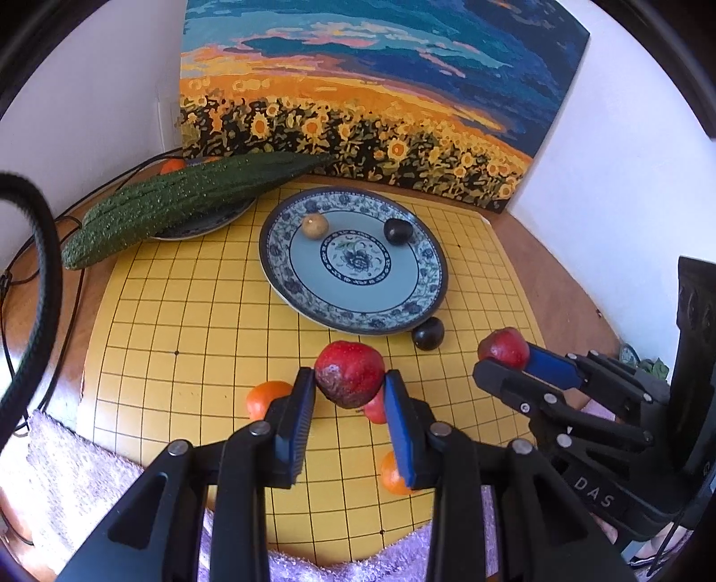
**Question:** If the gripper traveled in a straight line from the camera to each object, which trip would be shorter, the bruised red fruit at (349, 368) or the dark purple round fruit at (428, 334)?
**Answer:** the bruised red fruit

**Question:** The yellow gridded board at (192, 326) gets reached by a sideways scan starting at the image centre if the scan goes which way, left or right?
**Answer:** left

